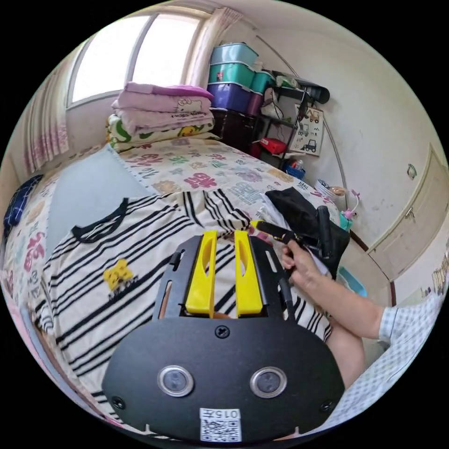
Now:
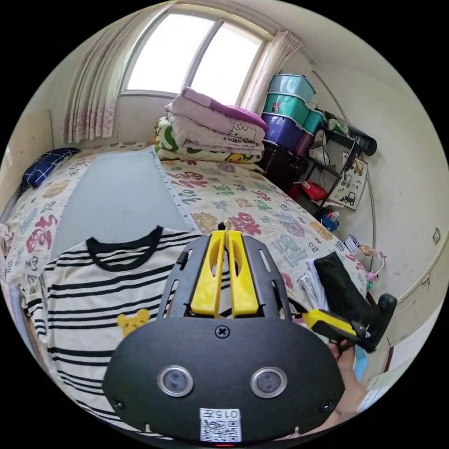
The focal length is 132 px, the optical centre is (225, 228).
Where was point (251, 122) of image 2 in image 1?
[195, 95]
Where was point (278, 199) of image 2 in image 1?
[234, 157]
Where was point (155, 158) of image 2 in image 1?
[113, 152]
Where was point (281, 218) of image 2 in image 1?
[237, 170]
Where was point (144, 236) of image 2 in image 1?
[115, 210]
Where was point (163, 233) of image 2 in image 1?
[129, 201]
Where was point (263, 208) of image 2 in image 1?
[218, 166]
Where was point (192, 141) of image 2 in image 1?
[142, 126]
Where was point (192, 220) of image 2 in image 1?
[153, 188]
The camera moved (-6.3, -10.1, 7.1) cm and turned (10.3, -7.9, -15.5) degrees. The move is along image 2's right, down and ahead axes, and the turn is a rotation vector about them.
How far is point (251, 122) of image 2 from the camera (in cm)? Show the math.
Match in image 1: (195, 95)
Lens distortion: too large to triangulate
Depth by eye ~ 80.1 cm
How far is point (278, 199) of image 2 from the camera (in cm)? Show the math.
Match in image 1: (234, 157)
Lens distortion: too large to triangulate
Depth by eye ~ 84.3 cm
